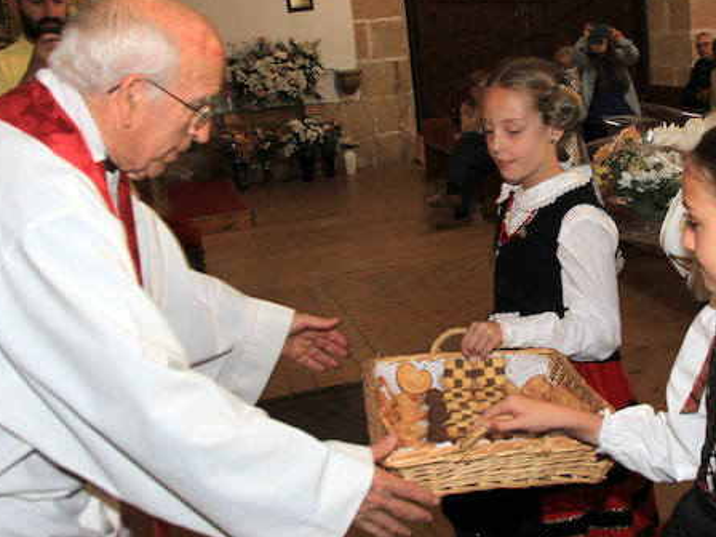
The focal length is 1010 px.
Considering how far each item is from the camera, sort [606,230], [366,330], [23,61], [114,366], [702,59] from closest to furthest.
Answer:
[114,366], [606,230], [23,61], [366,330], [702,59]

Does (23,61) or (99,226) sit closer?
(99,226)

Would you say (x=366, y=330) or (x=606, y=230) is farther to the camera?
(x=366, y=330)

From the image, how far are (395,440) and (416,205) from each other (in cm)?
732

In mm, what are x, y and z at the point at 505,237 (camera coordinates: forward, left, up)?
(2499, -371, 78)

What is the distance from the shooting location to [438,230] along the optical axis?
25.9 feet

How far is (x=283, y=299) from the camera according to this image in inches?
244

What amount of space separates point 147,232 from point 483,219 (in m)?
6.12

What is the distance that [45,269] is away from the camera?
1.52 m

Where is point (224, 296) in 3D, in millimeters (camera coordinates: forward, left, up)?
(2361, 303, -65)

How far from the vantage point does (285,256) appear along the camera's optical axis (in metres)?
7.43

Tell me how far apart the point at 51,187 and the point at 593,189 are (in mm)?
1306

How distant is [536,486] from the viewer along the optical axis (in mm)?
1987

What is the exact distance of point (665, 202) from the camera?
447cm

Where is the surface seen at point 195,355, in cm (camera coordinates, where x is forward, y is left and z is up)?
(226, 35, -19)

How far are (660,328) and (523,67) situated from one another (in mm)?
3150

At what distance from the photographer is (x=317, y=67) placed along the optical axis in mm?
11217

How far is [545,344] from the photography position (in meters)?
2.32

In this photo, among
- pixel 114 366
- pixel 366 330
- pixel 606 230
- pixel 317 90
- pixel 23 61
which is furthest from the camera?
pixel 317 90

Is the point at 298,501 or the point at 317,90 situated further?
the point at 317,90

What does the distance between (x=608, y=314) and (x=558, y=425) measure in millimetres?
592

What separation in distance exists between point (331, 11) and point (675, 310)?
7261 millimetres

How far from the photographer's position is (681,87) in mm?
11493
